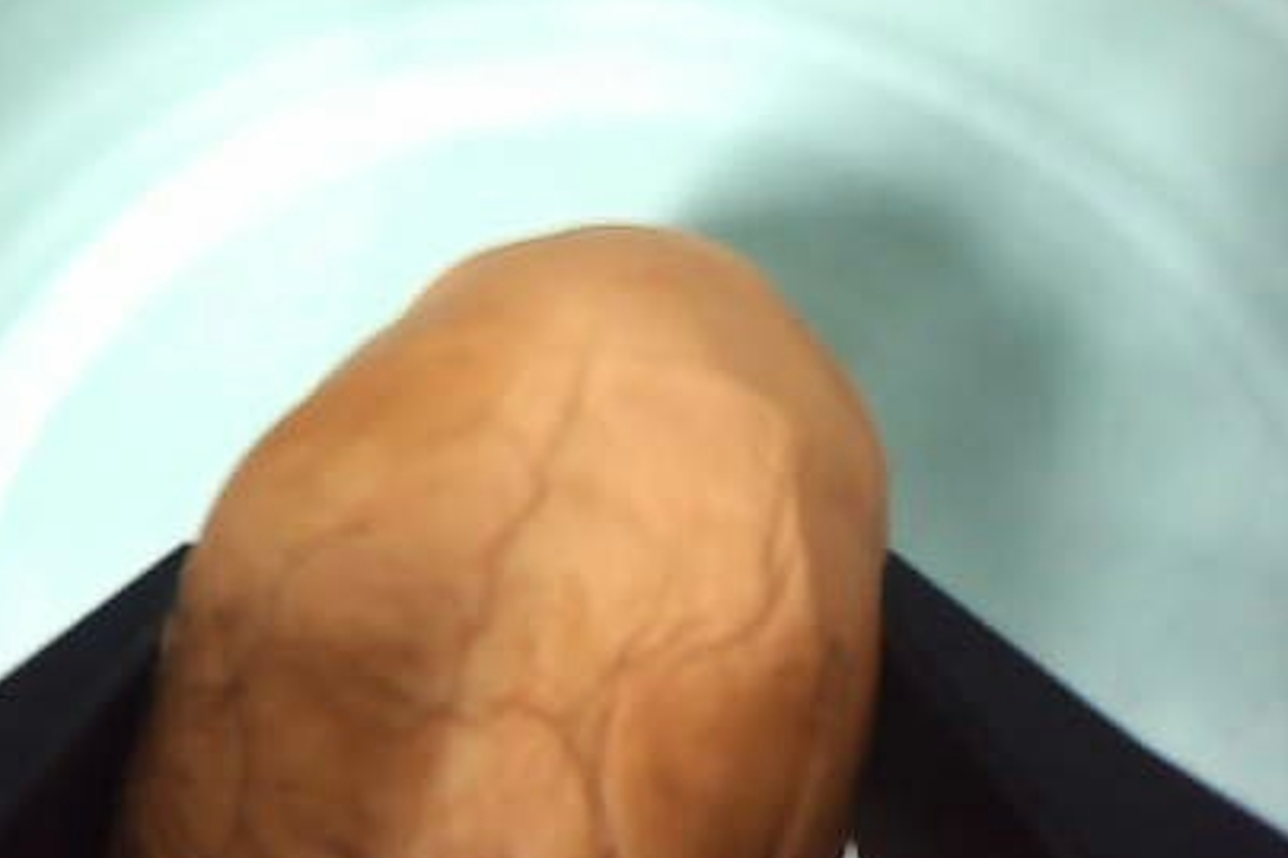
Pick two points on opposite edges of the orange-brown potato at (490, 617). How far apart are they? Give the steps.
Physical span ≈ 4.9 cm
Edge pixels: (173, 617), (875, 617)
Span in pixels = 875 - 173 = 702 px
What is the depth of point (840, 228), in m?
0.14
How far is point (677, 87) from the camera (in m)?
0.15
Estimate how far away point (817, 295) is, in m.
0.14
